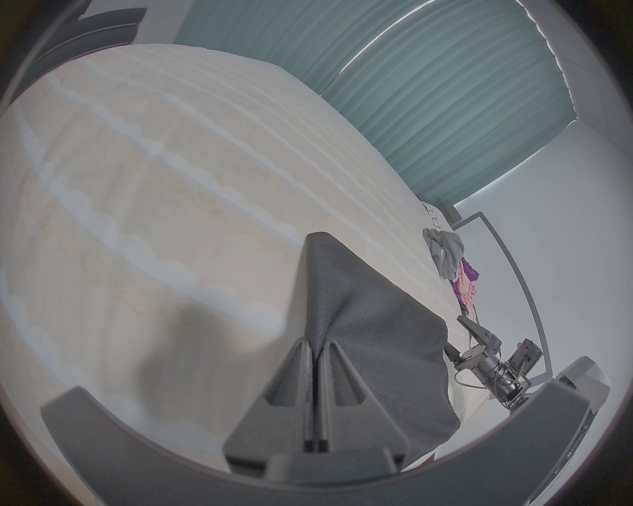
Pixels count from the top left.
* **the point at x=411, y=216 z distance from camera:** 586 mm.
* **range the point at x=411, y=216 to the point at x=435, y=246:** 143 mm.
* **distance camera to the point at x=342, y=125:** 629 mm.
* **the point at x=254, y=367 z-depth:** 83 mm.
